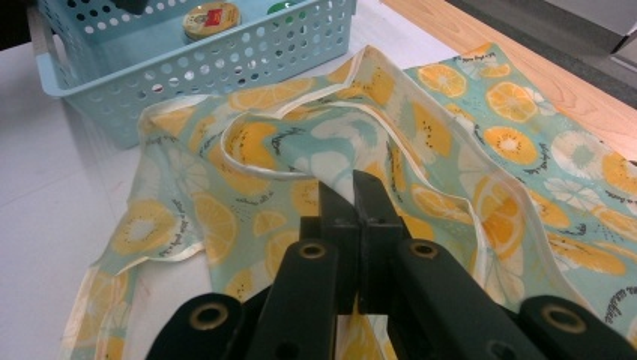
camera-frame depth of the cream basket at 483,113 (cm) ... cream basket not found
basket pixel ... 226,60
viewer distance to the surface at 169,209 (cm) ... 26
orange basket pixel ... not in view
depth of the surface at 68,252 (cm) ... 26
